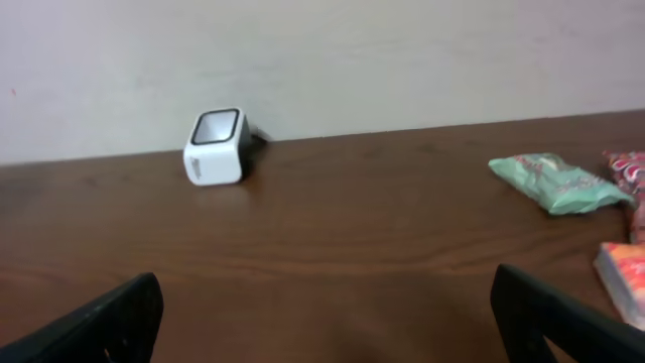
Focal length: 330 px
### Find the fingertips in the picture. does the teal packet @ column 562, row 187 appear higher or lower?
In the picture, the teal packet @ column 562, row 187 appears higher than the fingertips.

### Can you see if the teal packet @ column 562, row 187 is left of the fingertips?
no

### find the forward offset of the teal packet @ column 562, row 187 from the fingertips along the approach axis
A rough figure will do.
Around 23 cm forward.

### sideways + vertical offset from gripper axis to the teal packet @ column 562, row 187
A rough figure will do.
Move the gripper 25 cm right and 8 cm down.

